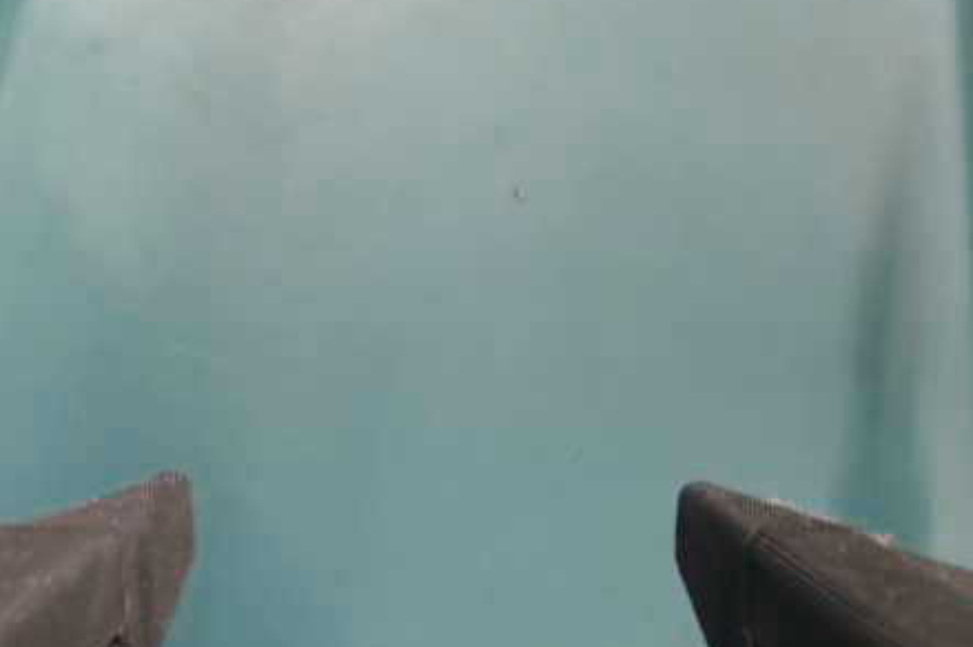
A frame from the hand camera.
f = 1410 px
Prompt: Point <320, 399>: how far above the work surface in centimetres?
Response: 0.0 cm

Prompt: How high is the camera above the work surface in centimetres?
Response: 25.2 cm

